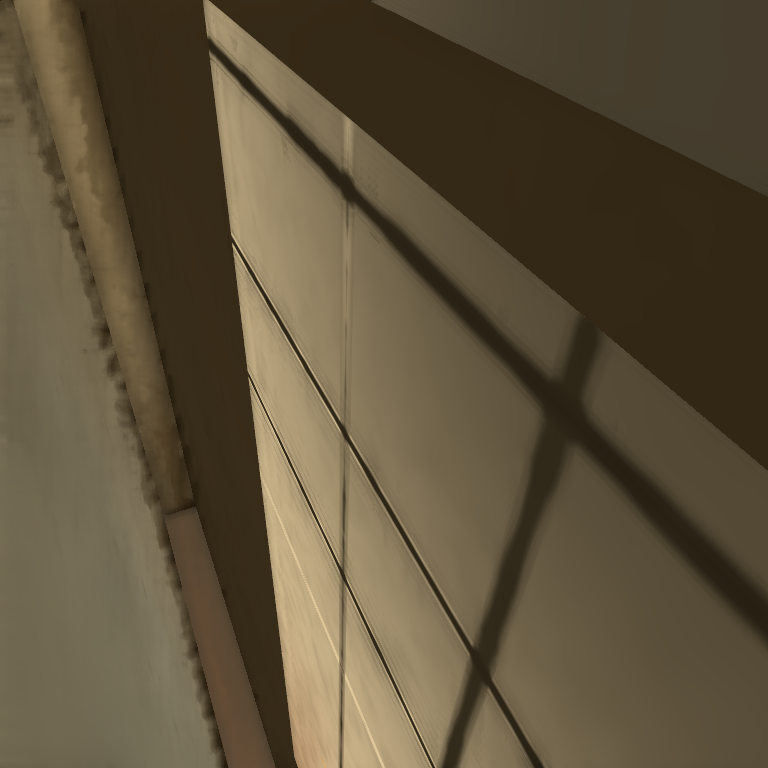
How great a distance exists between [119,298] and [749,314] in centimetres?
156.4

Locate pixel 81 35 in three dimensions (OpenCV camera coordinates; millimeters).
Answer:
(-545, -628, 1136)

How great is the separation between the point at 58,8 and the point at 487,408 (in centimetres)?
130.6

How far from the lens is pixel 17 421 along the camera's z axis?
17.2 cm

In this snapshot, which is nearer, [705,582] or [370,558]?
[705,582]

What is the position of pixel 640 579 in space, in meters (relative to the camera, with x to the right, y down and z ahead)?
(0.043, 0.033, 0.105)

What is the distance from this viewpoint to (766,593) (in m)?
0.083

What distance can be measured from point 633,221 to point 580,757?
0.117m

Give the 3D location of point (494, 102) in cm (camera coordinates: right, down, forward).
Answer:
(1.9, -4.9, 10.9)

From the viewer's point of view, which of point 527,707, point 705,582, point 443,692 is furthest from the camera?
point 443,692

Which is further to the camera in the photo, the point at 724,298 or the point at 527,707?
the point at 527,707

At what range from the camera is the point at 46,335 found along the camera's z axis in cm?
28.5

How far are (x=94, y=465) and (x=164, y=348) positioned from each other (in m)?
1.058

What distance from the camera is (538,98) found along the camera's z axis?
0.099 m

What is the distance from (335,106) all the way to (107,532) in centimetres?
24.0

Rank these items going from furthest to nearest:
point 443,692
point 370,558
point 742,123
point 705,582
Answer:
point 370,558, point 443,692, point 705,582, point 742,123

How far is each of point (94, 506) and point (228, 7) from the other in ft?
0.722

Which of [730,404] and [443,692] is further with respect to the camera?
[443,692]

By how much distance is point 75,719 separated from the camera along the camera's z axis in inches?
5.74

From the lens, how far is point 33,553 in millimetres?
149

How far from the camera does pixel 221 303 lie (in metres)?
0.451

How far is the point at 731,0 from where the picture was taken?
68mm

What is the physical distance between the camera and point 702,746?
0.101m
